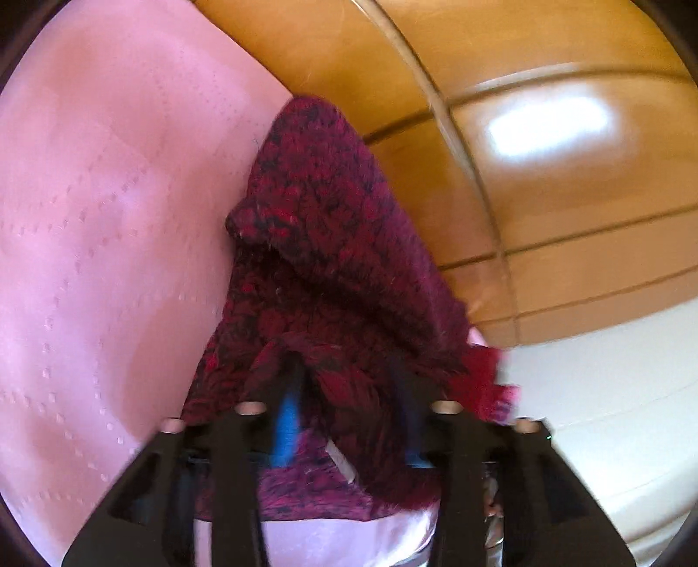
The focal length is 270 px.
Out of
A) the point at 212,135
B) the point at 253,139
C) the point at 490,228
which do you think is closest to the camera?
the point at 212,135

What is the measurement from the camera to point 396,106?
0.337m

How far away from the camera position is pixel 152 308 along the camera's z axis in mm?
112

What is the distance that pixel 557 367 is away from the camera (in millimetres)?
977

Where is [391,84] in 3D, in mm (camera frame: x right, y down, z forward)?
(61, -300, 305)

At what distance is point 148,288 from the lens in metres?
0.112

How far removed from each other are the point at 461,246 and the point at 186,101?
613mm

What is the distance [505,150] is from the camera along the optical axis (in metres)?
0.363

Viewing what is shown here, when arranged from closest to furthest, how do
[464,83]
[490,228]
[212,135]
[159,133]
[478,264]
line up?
1. [159,133]
2. [212,135]
3. [464,83]
4. [490,228]
5. [478,264]

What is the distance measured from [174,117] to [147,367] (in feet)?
0.537

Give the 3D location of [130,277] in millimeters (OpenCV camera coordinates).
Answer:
(-112, -6, 103)

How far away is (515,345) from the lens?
3.714 feet

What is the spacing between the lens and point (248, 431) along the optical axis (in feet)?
0.220

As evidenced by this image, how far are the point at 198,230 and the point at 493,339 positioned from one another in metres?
1.235

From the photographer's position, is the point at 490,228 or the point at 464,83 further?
the point at 490,228

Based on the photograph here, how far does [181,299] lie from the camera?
128 mm

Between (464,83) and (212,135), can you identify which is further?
(464,83)

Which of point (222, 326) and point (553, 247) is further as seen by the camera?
point (553, 247)

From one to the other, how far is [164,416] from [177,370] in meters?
0.027

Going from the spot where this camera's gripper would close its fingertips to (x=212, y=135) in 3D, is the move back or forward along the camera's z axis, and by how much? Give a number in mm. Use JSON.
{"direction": "forward", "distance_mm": 27}

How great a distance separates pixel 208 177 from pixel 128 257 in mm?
79

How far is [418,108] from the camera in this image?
1.099 feet

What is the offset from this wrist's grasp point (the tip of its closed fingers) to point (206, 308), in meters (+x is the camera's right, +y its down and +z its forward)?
(-0.082, -0.024, 0.008)

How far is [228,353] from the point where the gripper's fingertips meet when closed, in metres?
0.067

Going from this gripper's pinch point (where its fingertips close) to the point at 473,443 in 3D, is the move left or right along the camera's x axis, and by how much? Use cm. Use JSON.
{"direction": "right", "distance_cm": 3.4}

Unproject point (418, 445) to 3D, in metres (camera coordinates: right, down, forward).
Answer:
(0.020, 0.045, 0.067)

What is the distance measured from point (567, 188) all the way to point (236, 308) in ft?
2.004
